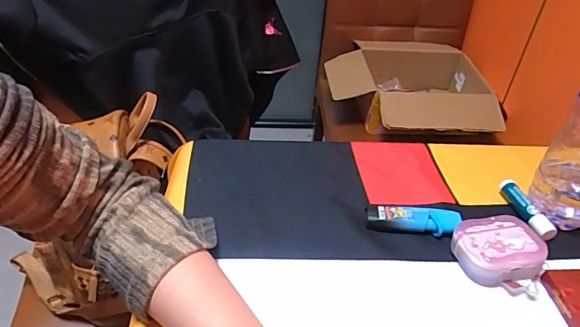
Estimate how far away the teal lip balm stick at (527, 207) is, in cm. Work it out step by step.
Edges: (501, 181), (552, 238)
Actual size across the line of sight ≈ 7.2 cm
Size in pixels = √((552 − 501)² + (238 − 181)²) = 76 px
Focal length ≈ 430 px
Distance from the camera = focal length × actual size ÷ size in pixels = 430 × 7.2 ÷ 76 = 40.7 cm
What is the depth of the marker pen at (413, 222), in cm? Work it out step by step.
Edges: (365, 210), (461, 221)
Actual size across the line of sight ≈ 8.6 cm
Size in pixels = √((461 − 365)² + (221 − 210)²) = 97 px
Distance from the camera = focal length × actual size ÷ size in pixels = 430 × 8.6 ÷ 97 = 38.1 cm
